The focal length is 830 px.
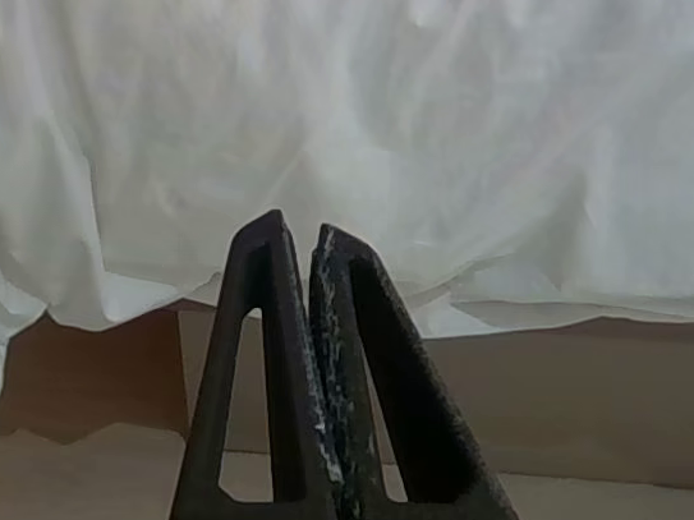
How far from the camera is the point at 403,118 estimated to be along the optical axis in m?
0.484

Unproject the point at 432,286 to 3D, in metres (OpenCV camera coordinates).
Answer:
(0.052, 0.017, 0.528)

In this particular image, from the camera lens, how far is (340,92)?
0.472 meters

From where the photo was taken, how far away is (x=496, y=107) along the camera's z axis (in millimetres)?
478

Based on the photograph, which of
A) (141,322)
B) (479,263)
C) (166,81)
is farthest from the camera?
(141,322)

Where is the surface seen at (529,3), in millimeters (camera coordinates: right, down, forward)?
(97, -138, 463)

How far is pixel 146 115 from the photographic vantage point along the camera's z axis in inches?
18.68

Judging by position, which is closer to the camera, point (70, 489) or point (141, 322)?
point (70, 489)

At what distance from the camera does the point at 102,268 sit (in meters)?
0.534

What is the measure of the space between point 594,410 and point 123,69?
546mm

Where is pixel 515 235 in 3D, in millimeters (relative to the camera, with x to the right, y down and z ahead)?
(101, -14, 520)

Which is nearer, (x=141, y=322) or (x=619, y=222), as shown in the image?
(x=619, y=222)

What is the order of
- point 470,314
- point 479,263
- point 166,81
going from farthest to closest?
point 470,314 > point 479,263 > point 166,81

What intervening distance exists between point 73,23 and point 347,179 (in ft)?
0.590

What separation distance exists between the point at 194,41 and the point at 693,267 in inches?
12.69

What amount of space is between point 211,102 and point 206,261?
110mm

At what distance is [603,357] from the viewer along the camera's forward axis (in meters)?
0.738

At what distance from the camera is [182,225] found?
511 millimetres

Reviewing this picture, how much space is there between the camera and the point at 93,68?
0.465 meters

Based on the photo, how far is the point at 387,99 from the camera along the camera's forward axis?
1.569 feet

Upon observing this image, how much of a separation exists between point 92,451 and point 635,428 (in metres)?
0.539

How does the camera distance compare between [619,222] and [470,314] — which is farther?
[470,314]
